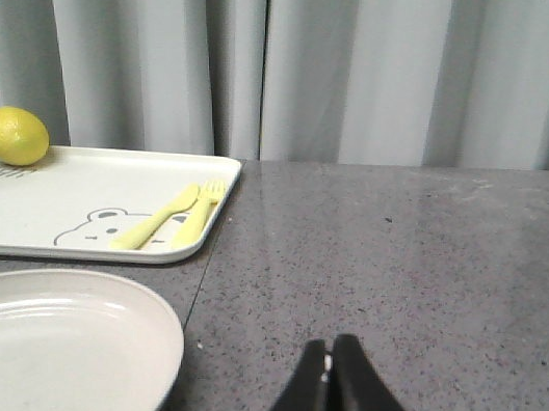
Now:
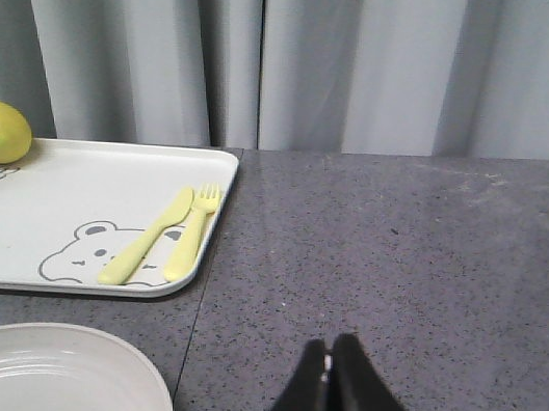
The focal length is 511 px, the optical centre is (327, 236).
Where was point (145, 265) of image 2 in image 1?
[153, 240]
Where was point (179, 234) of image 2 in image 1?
[185, 218]
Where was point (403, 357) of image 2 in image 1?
[397, 310]
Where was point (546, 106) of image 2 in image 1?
[527, 118]
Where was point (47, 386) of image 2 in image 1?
[61, 326]
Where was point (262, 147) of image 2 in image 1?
[263, 158]
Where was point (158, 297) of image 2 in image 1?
[166, 263]
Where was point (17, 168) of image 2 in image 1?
[33, 170]
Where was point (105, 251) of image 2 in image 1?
[116, 230]
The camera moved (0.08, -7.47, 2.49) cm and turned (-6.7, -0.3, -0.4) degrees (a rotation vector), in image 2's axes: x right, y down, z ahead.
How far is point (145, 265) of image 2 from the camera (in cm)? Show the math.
Match in image 1: (153, 240)
Lens distortion: small
Without the rotation = (153, 240) rotated by (6.7, 0.3, 0.4) degrees = (155, 179)
Parallax in y = 179 - 265 = -86 px
Pixels from centre = 179 - 236 = -57 px
Depth = (focal length * move down - pixels from centre * move ahead) / parallax = (511 * (-7.47) - (-57) * 2.49) / (-86) = (-3817.17 - (-141.93)) / (-86) = -3675.24 / (-86) = 42.7 cm
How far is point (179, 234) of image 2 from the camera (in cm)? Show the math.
Match in image 1: (185, 218)
Lens distortion: small
Without the rotation = (185, 218) rotated by (6.7, 0.3, 0.4) degrees = (187, 157)
Parallax in y = 157 - 234 = -77 px
Pixels from centre = 157 - 236 = -79 px
Depth = (focal length * move down - pixels from centre * move ahead) / parallax = (511 * (-7.47) - (-79) * 2.49) / (-77) = (-3817.17 - (-196.71)) / (-77) = -3620.46 / (-77) = 47.0 cm
